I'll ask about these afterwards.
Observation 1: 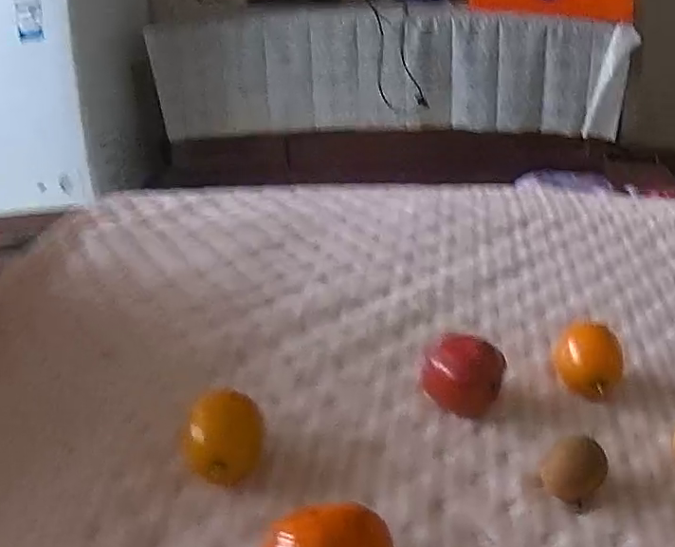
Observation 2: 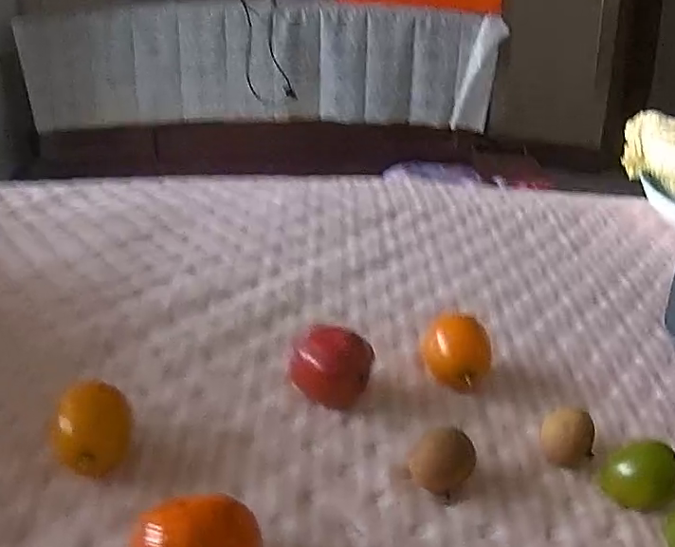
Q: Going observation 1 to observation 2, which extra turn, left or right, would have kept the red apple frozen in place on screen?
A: Left
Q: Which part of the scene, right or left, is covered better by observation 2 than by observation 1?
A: Right
